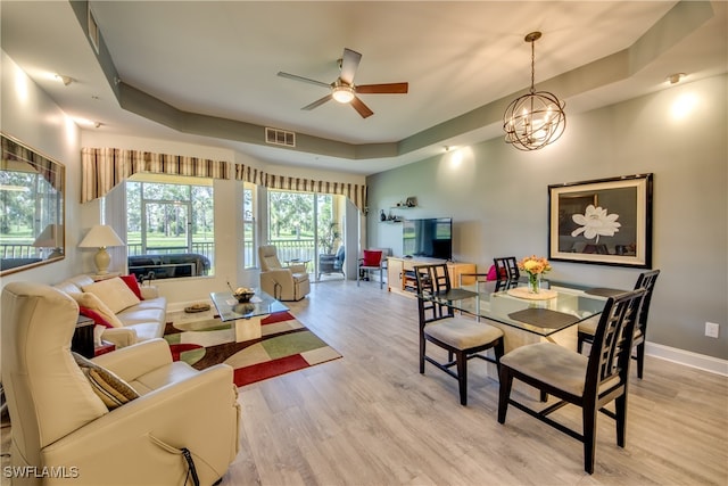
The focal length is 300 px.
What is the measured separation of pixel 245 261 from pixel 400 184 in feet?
11.3

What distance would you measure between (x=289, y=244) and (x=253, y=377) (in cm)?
470

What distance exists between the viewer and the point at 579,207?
3525 mm

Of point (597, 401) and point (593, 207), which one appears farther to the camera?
point (593, 207)

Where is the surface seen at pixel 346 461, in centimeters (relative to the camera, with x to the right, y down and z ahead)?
(-10, 122, 168)

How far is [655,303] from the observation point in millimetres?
3027

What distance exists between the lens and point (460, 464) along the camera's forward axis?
164cm

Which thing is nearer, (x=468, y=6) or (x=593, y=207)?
(x=468, y=6)

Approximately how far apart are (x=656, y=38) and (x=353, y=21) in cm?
240

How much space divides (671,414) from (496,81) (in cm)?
327

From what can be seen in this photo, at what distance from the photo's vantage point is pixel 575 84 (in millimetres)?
3072

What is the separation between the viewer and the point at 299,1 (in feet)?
7.13

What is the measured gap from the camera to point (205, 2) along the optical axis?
2172mm

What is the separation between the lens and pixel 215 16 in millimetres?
2314

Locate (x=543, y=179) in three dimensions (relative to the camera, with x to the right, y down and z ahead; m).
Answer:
(2.32, -0.83, 3.89)

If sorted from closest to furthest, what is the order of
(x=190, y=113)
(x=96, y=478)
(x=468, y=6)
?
(x=96, y=478), (x=468, y=6), (x=190, y=113)

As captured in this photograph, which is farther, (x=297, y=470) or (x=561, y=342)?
(x=561, y=342)

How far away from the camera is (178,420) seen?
4.14 ft

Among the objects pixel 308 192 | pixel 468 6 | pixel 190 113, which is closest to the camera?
pixel 468 6

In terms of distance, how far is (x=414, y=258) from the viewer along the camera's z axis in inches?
228

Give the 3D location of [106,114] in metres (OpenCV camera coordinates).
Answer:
(-2.95, -1.47, 3.44)

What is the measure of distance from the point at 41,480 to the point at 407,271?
195 inches

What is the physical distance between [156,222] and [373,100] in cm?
382
